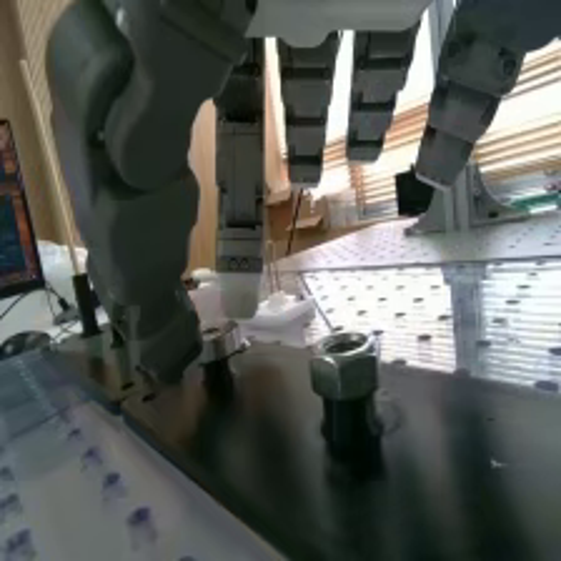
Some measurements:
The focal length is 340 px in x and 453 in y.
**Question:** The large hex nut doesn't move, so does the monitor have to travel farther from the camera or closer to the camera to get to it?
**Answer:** Closer.

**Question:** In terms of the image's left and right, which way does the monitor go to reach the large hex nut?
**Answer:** Right.

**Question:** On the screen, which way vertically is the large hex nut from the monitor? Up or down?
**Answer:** Down.

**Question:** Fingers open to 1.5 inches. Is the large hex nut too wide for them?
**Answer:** No.

